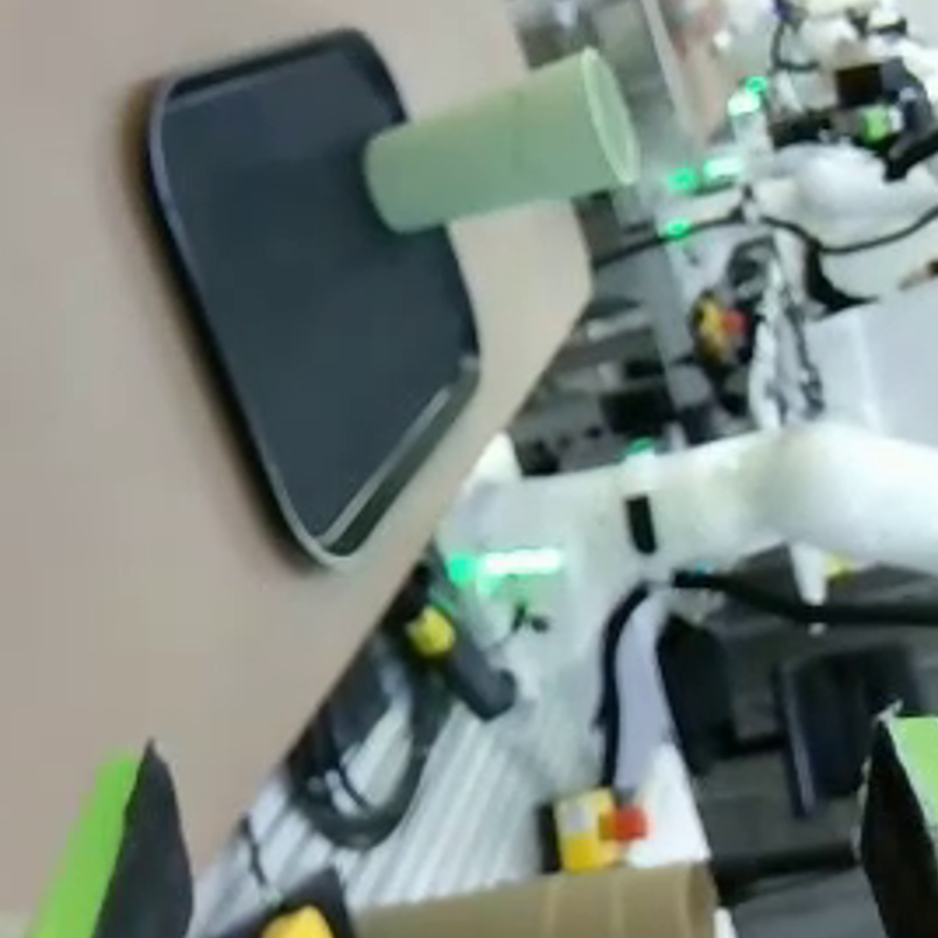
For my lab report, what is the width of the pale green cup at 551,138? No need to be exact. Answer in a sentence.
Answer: The width across the pale green cup at 551,138 works out to 7 centimetres.
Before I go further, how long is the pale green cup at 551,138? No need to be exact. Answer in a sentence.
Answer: The longest measurement of the pale green cup at 551,138 is around 17 centimetres.
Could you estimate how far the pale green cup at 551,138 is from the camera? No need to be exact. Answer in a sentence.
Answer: From the look of it, the pale green cup at 551,138 is 76 centimetres from the camera.
